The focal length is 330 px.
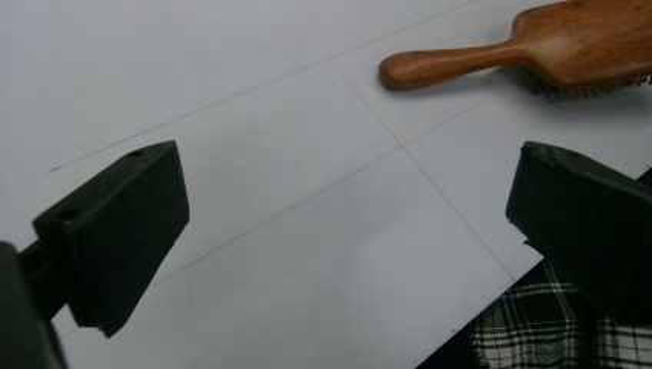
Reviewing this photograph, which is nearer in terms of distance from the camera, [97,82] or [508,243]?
[508,243]

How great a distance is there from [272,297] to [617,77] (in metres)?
0.273

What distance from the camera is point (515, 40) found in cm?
24.1

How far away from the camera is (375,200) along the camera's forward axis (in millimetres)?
206

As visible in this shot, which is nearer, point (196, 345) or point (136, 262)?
point (136, 262)

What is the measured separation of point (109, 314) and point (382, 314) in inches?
5.54

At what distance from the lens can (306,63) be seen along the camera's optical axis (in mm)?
253

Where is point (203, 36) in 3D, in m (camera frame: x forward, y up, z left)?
(0.255, 0.114, 0.093)

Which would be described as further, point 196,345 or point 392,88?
point 392,88

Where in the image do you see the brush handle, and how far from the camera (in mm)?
(452, 63), 239 mm

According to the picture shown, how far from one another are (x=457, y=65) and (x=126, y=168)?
23.3 centimetres

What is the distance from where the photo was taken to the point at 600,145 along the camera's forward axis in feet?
0.809

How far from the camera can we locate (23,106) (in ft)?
0.683

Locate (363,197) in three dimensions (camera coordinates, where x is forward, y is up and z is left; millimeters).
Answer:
(206, -8, -24)

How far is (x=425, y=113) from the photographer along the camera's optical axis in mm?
243

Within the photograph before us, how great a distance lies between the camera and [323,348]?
0.165m

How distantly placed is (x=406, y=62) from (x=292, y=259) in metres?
0.160

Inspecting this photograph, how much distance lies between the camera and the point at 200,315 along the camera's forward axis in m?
0.165
